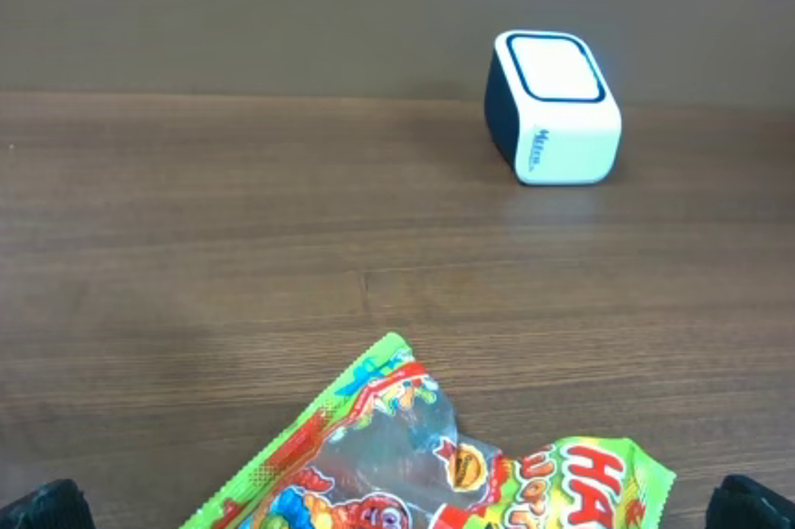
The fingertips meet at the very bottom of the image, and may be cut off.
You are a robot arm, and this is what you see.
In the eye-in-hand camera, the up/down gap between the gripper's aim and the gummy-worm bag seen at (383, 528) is 8.4cm down.
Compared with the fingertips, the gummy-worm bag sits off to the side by 0.6cm to the left.
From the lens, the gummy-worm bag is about 19.9cm away.
